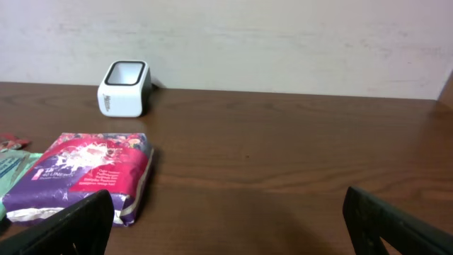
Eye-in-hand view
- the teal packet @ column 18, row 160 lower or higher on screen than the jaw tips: higher
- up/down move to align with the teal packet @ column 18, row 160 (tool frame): down 98 mm
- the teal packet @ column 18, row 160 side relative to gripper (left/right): left
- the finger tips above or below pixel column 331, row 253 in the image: above
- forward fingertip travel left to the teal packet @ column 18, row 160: 186 mm
